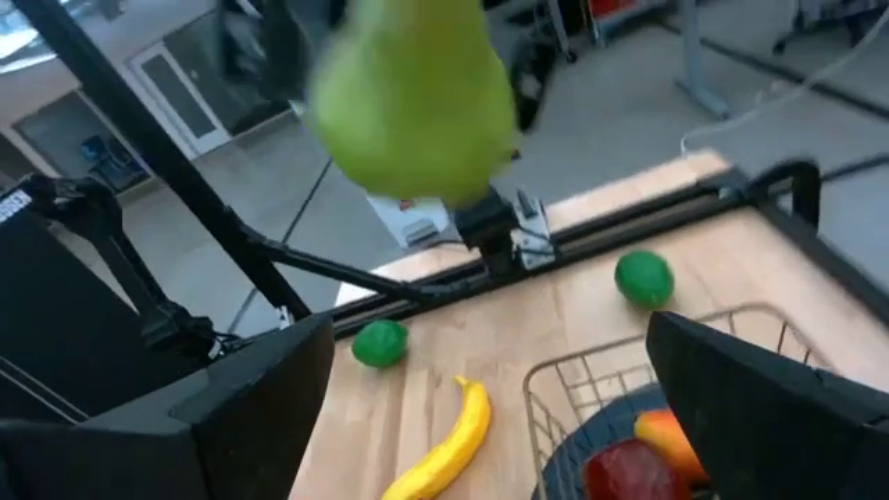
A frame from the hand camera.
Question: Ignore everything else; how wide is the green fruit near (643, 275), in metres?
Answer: Just about 0.070 metres.

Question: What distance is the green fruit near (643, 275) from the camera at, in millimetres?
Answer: Depth: 540 millimetres.

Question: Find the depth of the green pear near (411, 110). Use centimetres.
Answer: Depth: 15.0 centimetres.

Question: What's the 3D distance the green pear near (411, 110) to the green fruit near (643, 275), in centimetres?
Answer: Around 47.0 centimetres.

